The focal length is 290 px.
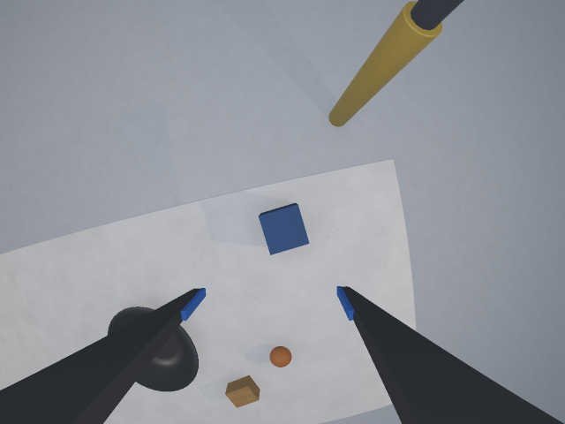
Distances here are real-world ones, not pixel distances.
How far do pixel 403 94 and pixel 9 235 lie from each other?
2572 millimetres

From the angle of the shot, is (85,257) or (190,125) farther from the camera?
(190,125)

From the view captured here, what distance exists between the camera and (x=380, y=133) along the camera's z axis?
51.45 inches

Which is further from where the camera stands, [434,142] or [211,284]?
[434,142]

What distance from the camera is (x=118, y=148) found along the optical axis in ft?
4.223

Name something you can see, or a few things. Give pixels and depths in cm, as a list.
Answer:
- block (283, 228): 41.4 cm
- bowl (169, 360): 48.5 cm
- ball (280, 356): 45.4 cm

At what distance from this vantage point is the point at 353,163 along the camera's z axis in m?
1.316

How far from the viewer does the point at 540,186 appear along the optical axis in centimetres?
134.5

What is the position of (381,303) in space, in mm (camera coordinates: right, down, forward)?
(182, 168, 488)

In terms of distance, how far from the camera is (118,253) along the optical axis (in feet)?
1.549

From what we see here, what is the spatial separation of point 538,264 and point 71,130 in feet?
10.039

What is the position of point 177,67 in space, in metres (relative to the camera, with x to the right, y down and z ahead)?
(-0.535, -0.732, 1.263)

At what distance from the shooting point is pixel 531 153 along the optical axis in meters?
1.327

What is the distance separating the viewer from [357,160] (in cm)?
131.5

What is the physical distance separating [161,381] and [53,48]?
2.017m

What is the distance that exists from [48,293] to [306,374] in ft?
1.922

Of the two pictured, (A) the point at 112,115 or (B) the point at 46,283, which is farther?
(A) the point at 112,115

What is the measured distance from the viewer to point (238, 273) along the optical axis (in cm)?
47.8
